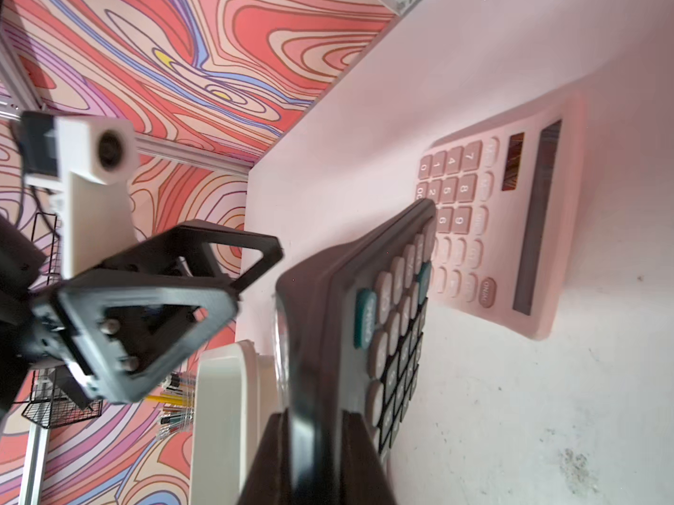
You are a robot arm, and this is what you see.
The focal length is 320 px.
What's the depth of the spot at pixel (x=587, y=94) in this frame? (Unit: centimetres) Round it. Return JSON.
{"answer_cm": 20}
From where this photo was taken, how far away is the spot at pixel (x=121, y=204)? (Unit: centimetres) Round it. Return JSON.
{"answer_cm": 20}
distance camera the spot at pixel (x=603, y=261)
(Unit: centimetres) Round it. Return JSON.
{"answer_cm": 18}
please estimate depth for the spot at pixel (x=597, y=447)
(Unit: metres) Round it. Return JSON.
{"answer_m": 0.18}
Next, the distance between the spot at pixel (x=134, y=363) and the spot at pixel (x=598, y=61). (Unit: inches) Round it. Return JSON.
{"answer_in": 12}
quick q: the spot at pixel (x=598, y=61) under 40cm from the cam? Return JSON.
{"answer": true}
